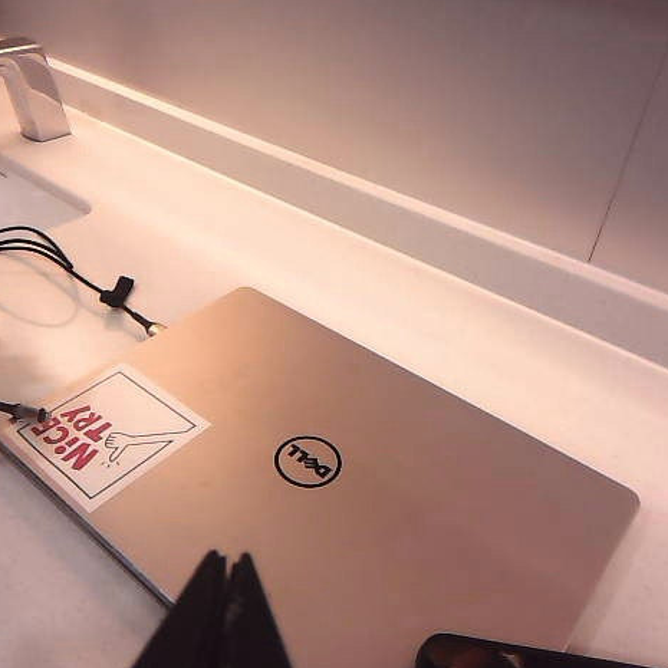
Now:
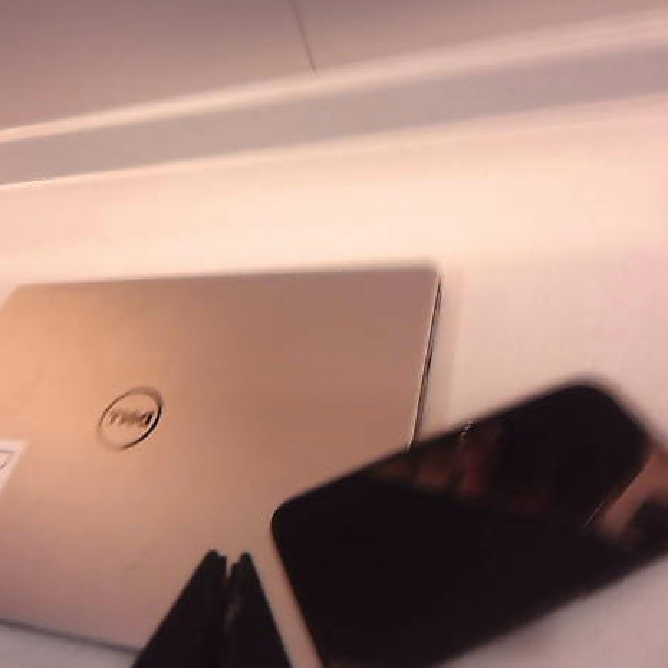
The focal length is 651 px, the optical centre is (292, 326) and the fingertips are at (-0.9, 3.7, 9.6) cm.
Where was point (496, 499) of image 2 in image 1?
out of view
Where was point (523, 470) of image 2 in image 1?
out of view
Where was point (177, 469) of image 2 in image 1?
[336, 532]
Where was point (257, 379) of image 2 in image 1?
[436, 499]
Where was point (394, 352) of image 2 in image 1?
[574, 555]
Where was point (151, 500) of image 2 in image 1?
[304, 545]
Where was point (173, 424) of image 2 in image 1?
[345, 489]
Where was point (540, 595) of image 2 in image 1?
out of view
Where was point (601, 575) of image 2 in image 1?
out of view
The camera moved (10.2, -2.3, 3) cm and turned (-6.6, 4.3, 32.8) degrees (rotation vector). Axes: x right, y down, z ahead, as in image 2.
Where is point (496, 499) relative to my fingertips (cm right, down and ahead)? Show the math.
In image 1: out of view, so can't triangulate
Depth by eye ≈ 27.0 cm
Right of the camera = (x - centre x) * depth / focal length = (496 - 292) * 27.0 / 651 = 8.5 cm
Down from the camera = (y - centre y) * depth / focal length = (499 - 326) * 27.0 / 651 = 7.2 cm
Offset = (right, down, depth) - fingertips = (8.5, 7.2, 27.0) - (-0.9, 3.7, 9.6) = (9.4, 3.5, 17.4) cm
Would closing now pinch that exact spot? no
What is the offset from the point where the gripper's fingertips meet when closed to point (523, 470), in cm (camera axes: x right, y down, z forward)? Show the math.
In image 1: out of view, so can't triangulate
Depth by eye ≈ 27.6 cm
Right of the camera = (x - centre x) * depth / focal length = (523 - 292) * 27.6 / 651 = 9.8 cm
Down from the camera = (y - centre y) * depth / focal length = (470 - 326) * 27.6 / 651 = 6.1 cm
Offset = (right, down, depth) - fingertips = (9.8, 6.1, 27.6) - (-0.9, 3.7, 9.6) = (10.7, 2.4, 18.0) cm
Would closing now pinch that exact spot? no
